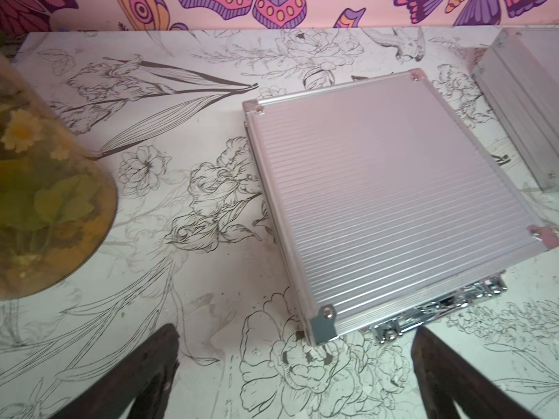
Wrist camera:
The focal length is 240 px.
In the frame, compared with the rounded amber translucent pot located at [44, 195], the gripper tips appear lower.
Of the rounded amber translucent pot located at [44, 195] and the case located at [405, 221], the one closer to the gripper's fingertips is the case.
